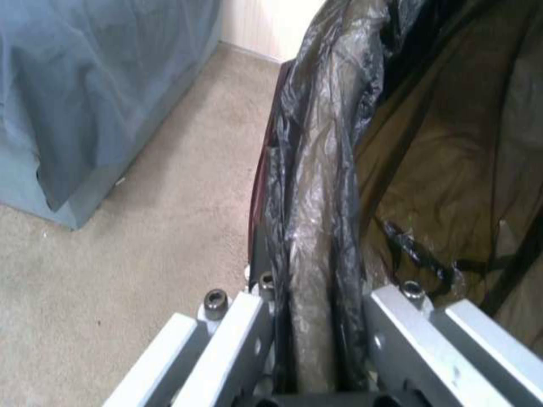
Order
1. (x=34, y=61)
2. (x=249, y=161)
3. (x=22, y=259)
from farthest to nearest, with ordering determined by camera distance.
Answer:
(x=249, y=161), (x=22, y=259), (x=34, y=61)

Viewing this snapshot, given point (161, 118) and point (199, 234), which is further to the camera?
point (161, 118)

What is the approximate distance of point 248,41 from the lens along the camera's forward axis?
3.367 feet

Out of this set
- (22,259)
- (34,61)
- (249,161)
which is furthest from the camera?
(249,161)

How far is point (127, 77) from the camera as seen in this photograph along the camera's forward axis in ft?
1.414

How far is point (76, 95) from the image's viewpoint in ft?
1.115

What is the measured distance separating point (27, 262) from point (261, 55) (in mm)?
845

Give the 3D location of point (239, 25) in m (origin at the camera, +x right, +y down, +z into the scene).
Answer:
(-0.113, -0.497, 1.002)

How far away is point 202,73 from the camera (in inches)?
34.63

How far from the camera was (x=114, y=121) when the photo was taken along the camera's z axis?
402 millimetres

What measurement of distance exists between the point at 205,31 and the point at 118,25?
0.394 metres

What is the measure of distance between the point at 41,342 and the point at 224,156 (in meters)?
0.431

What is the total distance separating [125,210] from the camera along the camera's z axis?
548 millimetres

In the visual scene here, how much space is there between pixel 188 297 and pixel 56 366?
0.192m

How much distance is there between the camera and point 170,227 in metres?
0.550

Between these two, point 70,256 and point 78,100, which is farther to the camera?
point 70,256

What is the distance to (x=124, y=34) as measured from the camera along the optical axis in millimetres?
419

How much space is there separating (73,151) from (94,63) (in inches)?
3.54

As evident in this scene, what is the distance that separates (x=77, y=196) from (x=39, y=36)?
226 millimetres

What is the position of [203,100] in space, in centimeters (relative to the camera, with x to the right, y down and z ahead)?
(-19.2, -23.0, 79.3)

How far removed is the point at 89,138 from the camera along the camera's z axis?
1.224 feet

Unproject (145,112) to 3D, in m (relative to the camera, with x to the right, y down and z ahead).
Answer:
(-0.227, -0.131, 0.503)

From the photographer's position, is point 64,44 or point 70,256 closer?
point 64,44
